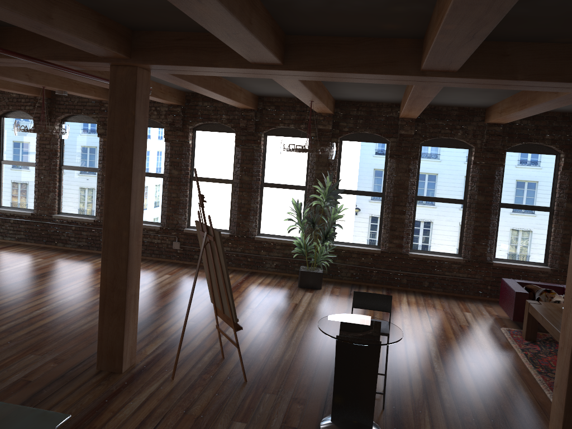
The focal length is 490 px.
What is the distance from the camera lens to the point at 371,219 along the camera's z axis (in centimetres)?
936

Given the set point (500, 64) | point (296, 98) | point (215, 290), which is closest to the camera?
point (500, 64)

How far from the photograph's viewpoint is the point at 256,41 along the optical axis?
3.49 meters

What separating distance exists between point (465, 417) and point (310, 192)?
5.35 meters

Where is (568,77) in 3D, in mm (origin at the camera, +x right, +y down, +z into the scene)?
(2263, -911, 3966)

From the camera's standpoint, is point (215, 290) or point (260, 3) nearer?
point (260, 3)

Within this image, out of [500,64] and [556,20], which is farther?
[500,64]

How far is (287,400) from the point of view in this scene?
473 centimetres

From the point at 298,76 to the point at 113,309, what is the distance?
2.96 meters

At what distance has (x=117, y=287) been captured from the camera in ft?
16.3

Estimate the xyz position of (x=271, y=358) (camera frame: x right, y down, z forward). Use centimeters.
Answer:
(-16, 191, 568)

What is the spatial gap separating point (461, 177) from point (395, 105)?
1789 millimetres

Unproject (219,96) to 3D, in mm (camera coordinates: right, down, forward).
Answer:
(-1010, -1433, 7488)

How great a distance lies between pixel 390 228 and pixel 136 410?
5.91m

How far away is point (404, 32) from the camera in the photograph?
3.99 m

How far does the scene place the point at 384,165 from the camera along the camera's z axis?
365 inches

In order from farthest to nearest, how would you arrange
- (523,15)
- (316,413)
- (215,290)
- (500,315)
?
(500,315), (215,290), (316,413), (523,15)

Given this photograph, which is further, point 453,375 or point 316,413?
point 453,375

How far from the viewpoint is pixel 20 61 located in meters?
5.02

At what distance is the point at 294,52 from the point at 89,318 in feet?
14.7

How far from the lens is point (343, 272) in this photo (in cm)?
935

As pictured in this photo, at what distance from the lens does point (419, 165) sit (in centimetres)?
915

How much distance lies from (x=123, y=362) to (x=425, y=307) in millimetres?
5019
